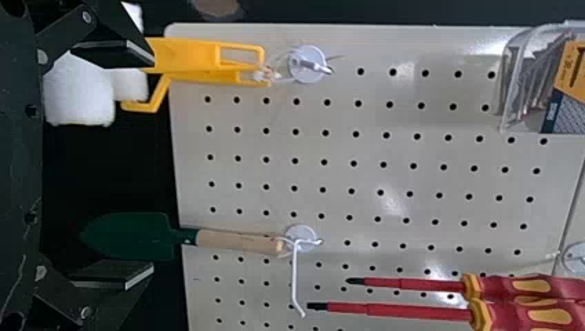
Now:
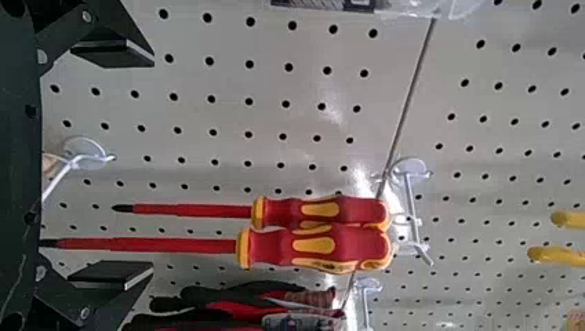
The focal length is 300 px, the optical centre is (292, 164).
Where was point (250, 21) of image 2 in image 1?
[445, 137]
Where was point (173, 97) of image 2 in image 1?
[379, 193]
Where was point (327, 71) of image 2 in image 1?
[504, 170]
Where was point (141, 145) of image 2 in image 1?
[345, 231]
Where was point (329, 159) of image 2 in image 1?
[504, 244]
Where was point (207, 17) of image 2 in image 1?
[414, 136]
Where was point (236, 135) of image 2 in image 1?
[425, 223]
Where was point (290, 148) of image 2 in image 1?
[469, 233]
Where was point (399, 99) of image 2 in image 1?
[568, 191]
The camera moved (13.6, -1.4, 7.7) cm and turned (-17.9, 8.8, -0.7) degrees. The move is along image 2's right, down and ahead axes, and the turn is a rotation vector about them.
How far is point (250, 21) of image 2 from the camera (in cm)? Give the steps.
Same point in image 1: (445, 137)
Lens distortion: small
Corrected for the turn = (445, 137) rotated by (17.9, -8.8, 0.7) degrees = (401, 43)
Parallax in x = 401 - 250 = 151 px
Pixels from centre = 401 - 292 = 109 px
Depth = (focal length * move right - pixels from centre * move ahead) / parallax = (300 * 13.6 - 109 * 7.7) / 151 = (4080 - 839.3) / 151 = 3240.7 / 151 = 21.5 cm
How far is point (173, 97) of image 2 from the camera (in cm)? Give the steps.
Same point in image 1: (379, 193)
Lens distortion: small
Corrected for the turn = (379, 193) rotated by (17.9, -8.8, 0.7) degrees = (332, 99)
Parallax in x = 332 - 173 = 159 px
Pixels from centre = 332 - 292 = 40 px
Depth = (focal length * move right - pixels from centre * move ahead) / parallax = (300 * 13.6 - 40 * 7.7) / 159 = (4080 - 308) / 159 = 3772 / 159 = 23.7 cm
